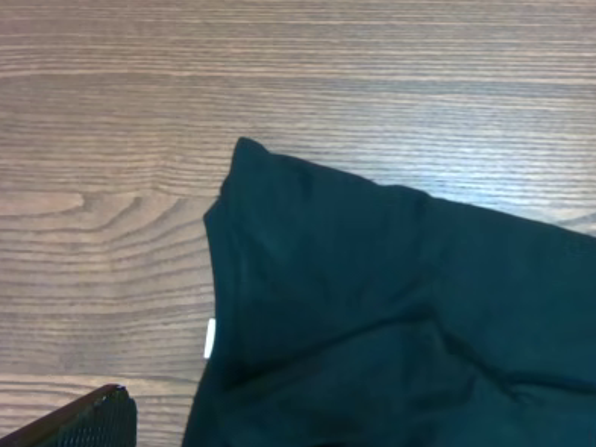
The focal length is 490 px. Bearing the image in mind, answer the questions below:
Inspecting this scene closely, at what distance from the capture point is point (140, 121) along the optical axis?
368 millimetres

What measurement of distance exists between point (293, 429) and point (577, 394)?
0.609 ft

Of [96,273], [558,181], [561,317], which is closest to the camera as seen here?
[561,317]

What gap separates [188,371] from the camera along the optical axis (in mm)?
335

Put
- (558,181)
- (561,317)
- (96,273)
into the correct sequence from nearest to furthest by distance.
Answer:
(561,317) < (558,181) < (96,273)

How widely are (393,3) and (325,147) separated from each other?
4.76 inches

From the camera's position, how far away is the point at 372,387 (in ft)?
1.00

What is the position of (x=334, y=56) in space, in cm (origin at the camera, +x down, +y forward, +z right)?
(-12.0, 36.0, 2.7)

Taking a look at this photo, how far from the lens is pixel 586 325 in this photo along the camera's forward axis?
11.88 inches

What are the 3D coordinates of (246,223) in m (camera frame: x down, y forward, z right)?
(0.000, 0.334, -0.032)

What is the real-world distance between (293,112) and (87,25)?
0.540ft

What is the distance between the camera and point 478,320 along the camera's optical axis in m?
0.30

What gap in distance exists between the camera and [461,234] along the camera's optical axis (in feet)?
1.02

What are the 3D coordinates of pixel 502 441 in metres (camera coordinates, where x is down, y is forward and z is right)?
(0.137, 0.288, 0.128)

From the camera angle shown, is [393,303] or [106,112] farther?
[106,112]

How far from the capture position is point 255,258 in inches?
12.92

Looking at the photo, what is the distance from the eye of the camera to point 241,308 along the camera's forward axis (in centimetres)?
32.3

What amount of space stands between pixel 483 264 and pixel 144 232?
0.23 m

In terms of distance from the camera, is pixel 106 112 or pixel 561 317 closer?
pixel 561 317

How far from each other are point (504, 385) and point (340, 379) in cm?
10.6

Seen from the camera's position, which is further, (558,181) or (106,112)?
(106,112)

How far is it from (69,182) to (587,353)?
0.37 m

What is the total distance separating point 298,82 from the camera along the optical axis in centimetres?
36.0
